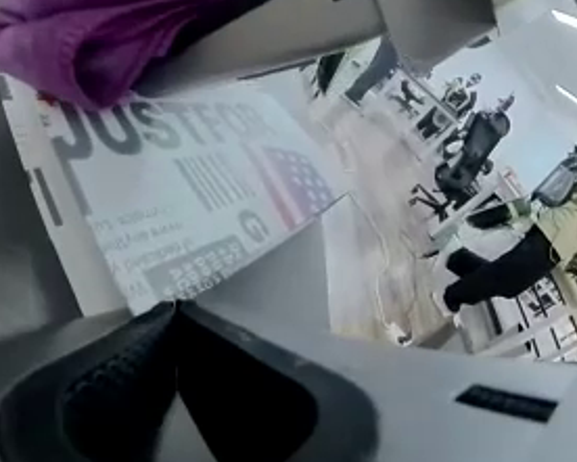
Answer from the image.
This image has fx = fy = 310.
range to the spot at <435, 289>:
246.2 cm
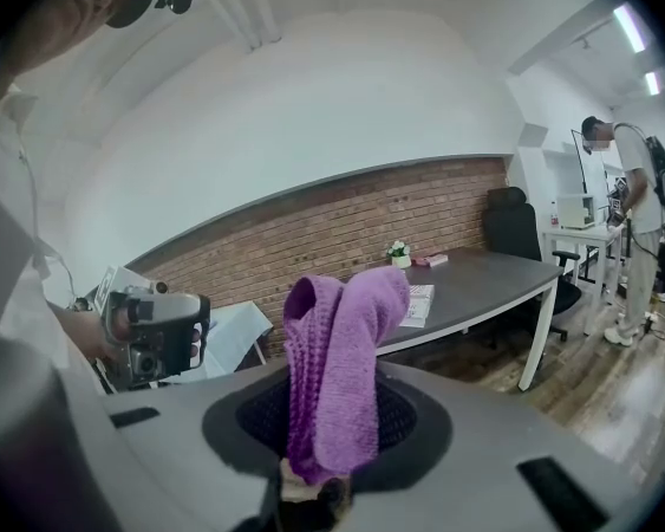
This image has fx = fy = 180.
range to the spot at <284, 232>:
123.7 cm
